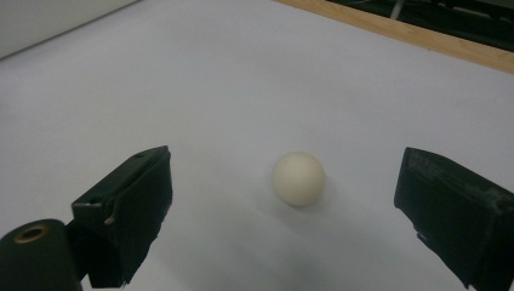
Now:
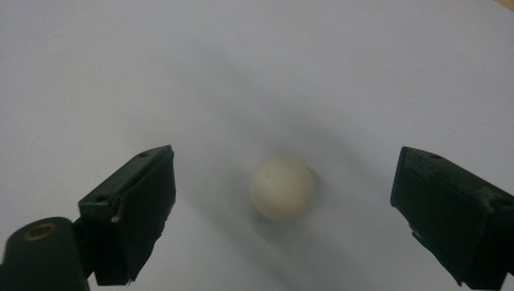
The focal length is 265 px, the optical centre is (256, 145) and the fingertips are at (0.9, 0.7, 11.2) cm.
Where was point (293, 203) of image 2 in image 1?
[305, 191]
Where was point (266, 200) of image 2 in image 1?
[282, 187]
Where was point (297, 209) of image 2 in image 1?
[309, 196]
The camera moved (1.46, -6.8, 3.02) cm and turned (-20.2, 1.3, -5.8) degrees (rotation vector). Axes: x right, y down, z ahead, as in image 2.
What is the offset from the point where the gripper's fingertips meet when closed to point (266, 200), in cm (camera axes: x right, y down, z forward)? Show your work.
Same point in image 1: (282, 187)
Lens distortion: small
With the camera's turn undone = (282, 187) rotated by (20.2, -1.3, 5.8) degrees = (276, 95)
Parallax in y = 95 - 200 = -105 px
Pixels from centre = 95 - 145 = -50 px
Depth = (focal length * move down - pixels from centre * move ahead) / parallax = (265 * (-6.8) - (-50) * 3.02) / (-105) = (-1802 - (-151)) / (-105) = -1651 / (-105) = 15.7 cm
Right of the camera = (x - centre x) * depth / focal length = (266 - 256) * 15.7 / 265 = 0.6 cm
Down from the camera = (y - centre y) * depth / focal length = (200 - 145) * 15.7 / 265 = 3.3 cm
From the fingertips = (right, down, depth) - fingertips = (0.6, 3.3, 15.7) - (0.9, 0.7, 11.2) = (-0.3, 2.6, 4.5) cm
Between the fingers? no
